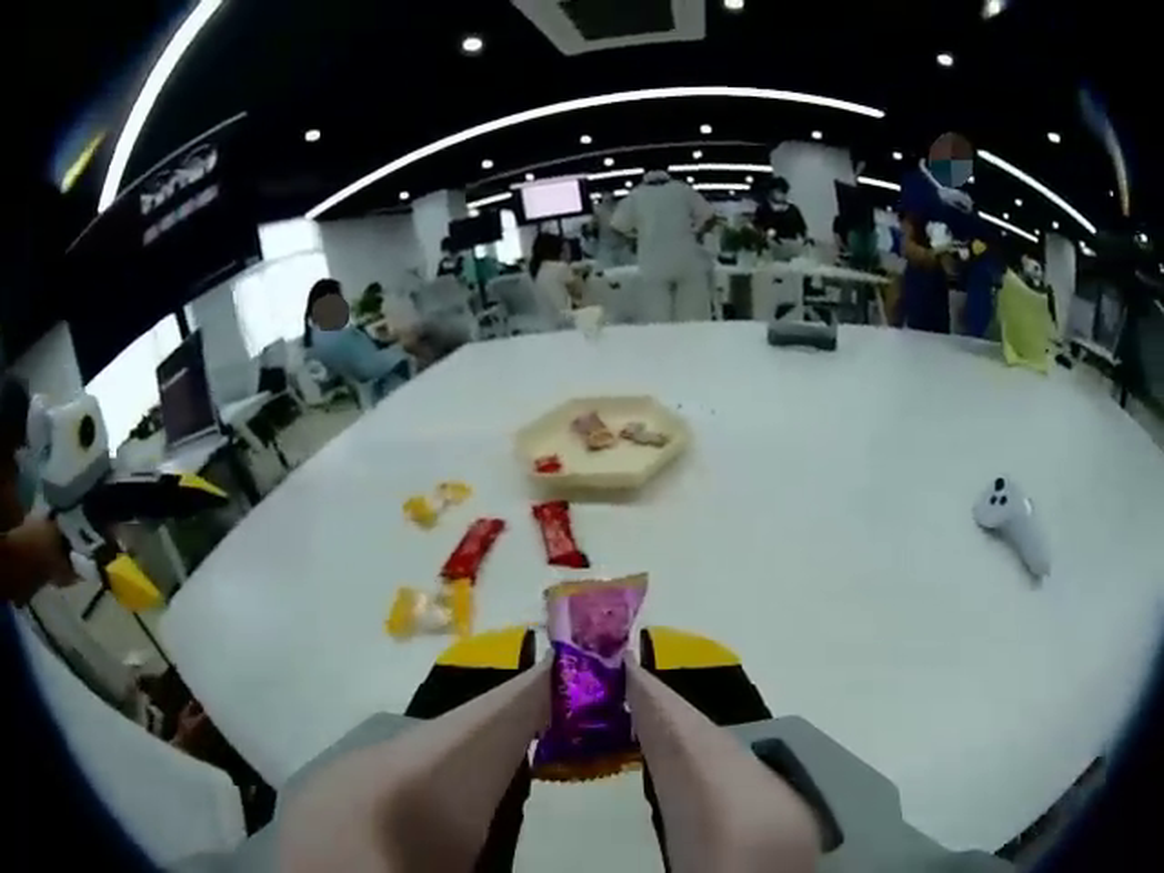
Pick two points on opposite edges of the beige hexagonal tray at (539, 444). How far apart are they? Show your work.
Real span ≈ 21.0 cm
Opposite edges: (517, 443), (686, 443)
Span in pixels = 686 − 517 = 169 px
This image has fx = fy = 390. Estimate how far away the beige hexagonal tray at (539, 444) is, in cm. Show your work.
Distance = focal length × real span ÷ span in pixels = 390 × 21.0 ÷ 169 = 48.5 cm
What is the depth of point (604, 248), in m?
4.670
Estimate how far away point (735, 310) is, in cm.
276.4
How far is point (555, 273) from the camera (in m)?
2.327
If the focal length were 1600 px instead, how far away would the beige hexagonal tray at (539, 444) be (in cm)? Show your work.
Distance = focal length × real span ÷ span in pixels = 1600 × 21.0 ÷ 169 = 198.8 cm
